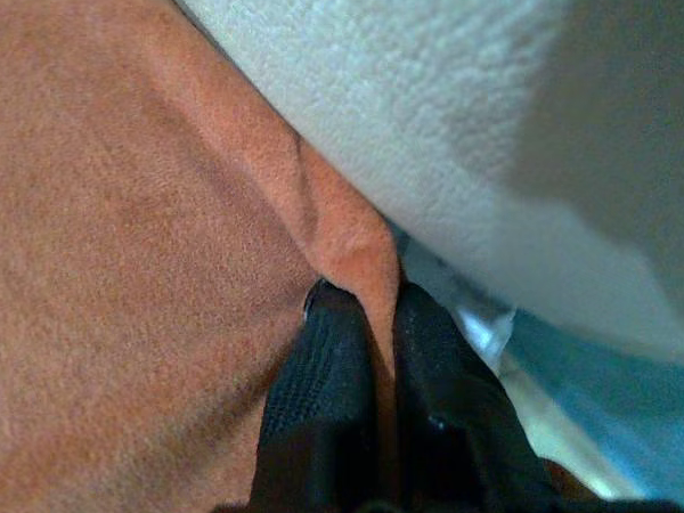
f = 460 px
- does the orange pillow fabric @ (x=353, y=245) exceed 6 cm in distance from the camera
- yes
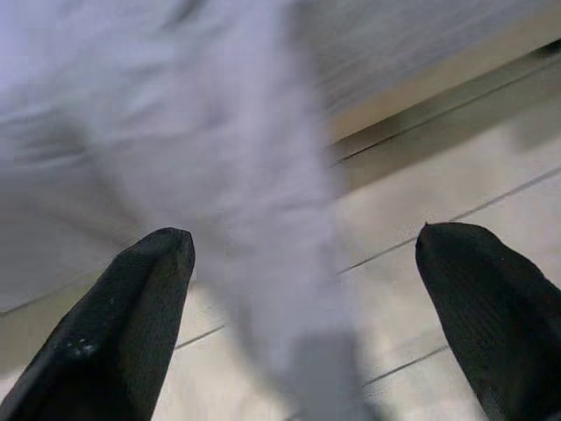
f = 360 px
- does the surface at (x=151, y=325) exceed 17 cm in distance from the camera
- no
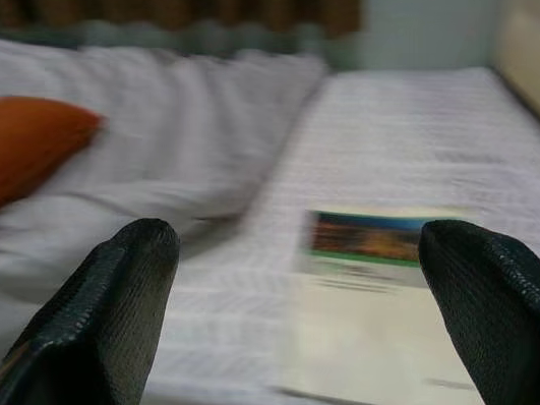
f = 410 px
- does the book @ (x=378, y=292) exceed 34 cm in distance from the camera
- no
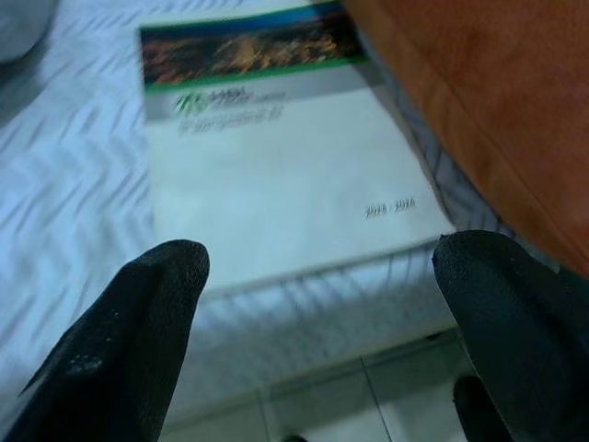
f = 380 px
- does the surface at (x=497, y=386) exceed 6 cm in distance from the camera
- yes
